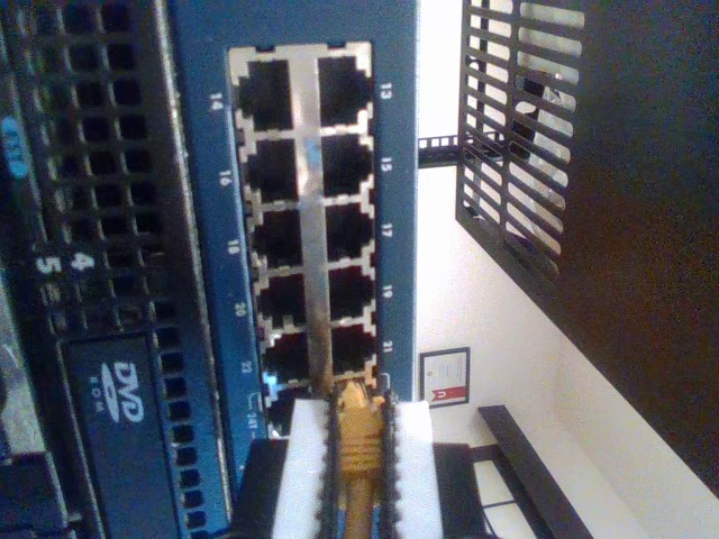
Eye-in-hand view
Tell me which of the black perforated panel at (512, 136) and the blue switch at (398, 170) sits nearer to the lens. The blue switch.
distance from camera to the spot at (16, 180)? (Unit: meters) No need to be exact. Approximately 0.11 meters.
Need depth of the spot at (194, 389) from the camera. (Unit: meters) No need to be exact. Approximately 0.14 meters.
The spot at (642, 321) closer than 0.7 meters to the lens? Yes.
